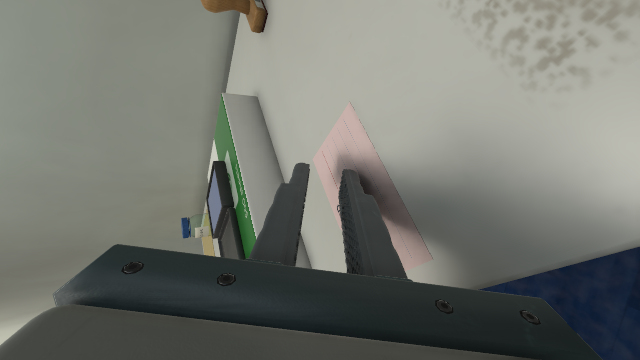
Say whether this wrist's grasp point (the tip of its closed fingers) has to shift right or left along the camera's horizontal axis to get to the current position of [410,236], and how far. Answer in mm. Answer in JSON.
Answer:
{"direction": "right", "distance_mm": 53}

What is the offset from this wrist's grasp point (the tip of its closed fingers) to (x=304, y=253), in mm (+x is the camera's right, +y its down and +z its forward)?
(-20, 79, 75)

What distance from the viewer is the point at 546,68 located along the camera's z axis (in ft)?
0.337

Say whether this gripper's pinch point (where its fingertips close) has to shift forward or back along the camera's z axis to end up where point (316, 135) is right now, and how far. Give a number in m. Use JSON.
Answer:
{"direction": "forward", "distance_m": 0.045}

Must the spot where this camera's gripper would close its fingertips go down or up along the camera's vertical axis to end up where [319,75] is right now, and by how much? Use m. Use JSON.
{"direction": "up", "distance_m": 0.096}

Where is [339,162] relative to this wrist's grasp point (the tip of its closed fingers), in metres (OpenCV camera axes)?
(0.013, -0.015, 0.015)

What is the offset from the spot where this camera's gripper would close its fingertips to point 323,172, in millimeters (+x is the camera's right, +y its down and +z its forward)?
(0, -7, 39)

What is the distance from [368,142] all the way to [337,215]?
2.91 inches

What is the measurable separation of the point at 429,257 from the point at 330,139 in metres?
0.126

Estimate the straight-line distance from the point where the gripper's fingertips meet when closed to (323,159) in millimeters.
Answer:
42

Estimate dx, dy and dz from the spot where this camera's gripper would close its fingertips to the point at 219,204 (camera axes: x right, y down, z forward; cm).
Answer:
(-13.7, 3.2, 14.1)

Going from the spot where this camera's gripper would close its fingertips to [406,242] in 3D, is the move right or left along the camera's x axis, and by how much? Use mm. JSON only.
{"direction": "right", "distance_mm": 51}

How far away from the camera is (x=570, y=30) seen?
0.316 ft

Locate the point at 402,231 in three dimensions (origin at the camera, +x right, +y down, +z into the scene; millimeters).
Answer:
(53, 33, 170)

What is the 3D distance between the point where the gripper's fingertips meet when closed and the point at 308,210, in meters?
0.078

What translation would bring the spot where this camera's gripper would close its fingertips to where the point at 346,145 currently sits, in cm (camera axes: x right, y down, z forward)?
(1.8, -2.8, 0.5)

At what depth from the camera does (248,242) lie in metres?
0.293

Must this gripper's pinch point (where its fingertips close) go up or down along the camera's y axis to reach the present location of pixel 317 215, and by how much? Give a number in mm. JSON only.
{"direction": "down", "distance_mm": 35}

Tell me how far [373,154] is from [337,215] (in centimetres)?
7.0

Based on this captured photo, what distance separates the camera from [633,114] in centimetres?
8.5
